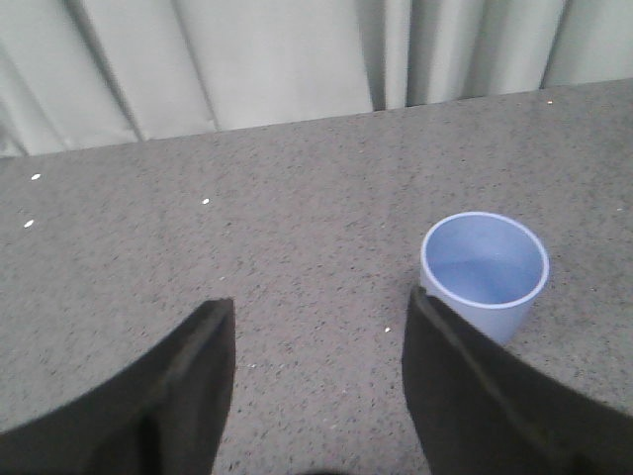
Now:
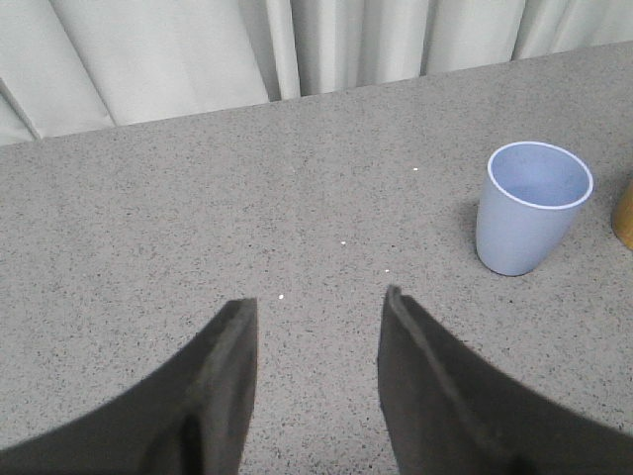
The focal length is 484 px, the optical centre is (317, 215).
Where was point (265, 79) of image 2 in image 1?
[370, 87]
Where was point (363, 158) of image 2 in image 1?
[477, 179]
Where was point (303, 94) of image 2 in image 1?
[409, 104]
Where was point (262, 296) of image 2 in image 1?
[367, 326]
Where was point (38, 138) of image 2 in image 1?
[143, 139]
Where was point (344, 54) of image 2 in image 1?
[458, 63]
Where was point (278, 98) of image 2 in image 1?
[382, 108]
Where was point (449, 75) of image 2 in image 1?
[575, 89]
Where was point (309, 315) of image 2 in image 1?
hidden
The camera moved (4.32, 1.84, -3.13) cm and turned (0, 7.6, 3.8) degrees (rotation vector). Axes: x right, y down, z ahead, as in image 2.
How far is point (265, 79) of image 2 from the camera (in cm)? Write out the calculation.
Same point in image 1: (370, 87)
Lens distortion: small
Corrected for the turn = (370, 87) rotated by (0, -7.6, -3.8) degrees = (297, 86)
Parallax in x = 297 - 265 = 32 px
Pixels from centre = 297 - 317 = -20 px
Depth = (focal length × move right - pixels from centre × move ahead) / parallax = (484 × 4.32 - (-20) × (-3.13)) / 32 = (2090.88 - 62.6) / 32 = 2028.28 / 32 = 63.4 cm
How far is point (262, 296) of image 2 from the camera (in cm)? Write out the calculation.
Same point in image 1: (367, 326)
Lens distortion: small
Corrected for the turn = (367, 326) rotated by (0, -7.6, -3.8) degrees = (310, 324)
Parallax in x = 310 - 262 = 48 px
Pixels from centre = 310 - 317 = -7 px
Depth = (focal length × move right - pixels from centre × move ahead) / parallax = (484 × 4.32 - (-7) × (-3.13)) / 48 = (2090.88 - 21.91) / 48 = 2068.97 / 48 = 43.1 cm
